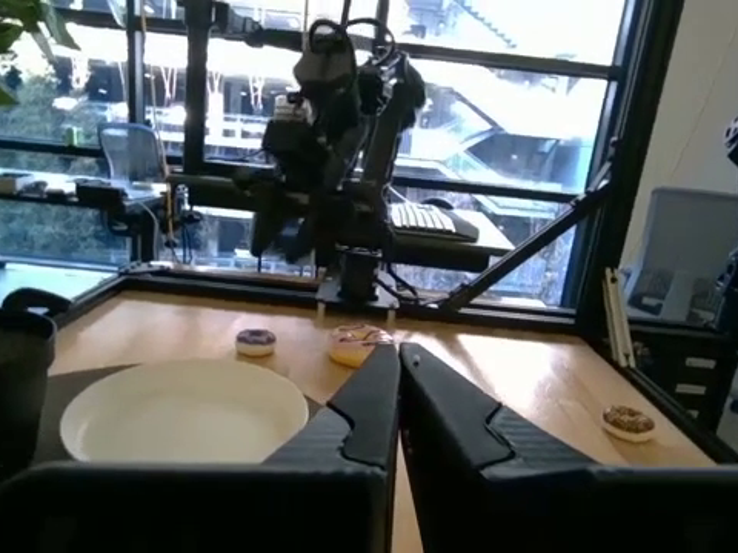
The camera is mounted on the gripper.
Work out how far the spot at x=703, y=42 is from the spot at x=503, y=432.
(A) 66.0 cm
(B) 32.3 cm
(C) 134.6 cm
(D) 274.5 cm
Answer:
(D)
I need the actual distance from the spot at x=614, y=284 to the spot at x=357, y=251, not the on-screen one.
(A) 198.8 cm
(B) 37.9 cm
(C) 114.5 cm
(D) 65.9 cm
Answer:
(B)
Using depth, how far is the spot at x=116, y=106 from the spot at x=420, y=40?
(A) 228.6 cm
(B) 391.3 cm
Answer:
(A)
